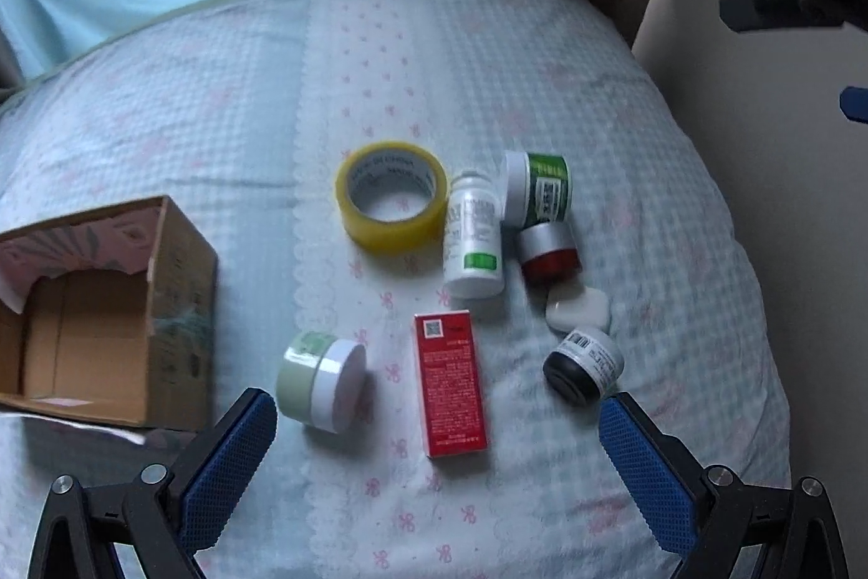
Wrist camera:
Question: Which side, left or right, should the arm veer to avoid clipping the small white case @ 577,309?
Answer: left

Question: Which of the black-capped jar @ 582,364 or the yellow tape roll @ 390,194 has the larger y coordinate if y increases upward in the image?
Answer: the yellow tape roll

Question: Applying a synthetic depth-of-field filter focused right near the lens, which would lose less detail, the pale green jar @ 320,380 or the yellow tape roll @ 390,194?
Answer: the pale green jar

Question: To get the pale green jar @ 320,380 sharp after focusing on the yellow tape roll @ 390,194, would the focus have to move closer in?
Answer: yes

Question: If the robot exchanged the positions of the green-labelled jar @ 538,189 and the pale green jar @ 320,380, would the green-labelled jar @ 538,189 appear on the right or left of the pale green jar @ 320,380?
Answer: left

